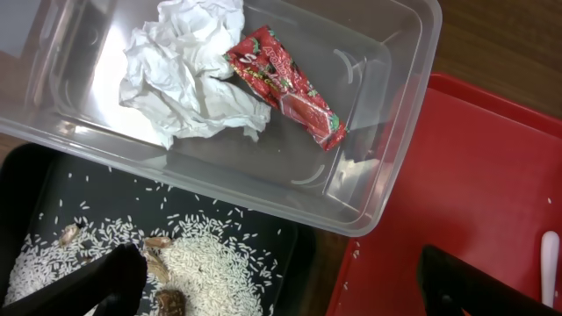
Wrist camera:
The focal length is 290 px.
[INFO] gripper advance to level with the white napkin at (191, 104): 167 mm.
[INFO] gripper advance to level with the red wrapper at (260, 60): 215 mm.
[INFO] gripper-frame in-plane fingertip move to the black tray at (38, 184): Left: 223 mm; down: 63 mm.
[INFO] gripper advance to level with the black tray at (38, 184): 151 mm.
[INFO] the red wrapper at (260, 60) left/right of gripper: Left.
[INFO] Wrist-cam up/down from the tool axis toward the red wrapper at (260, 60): Up.
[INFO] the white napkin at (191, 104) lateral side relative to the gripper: Left.
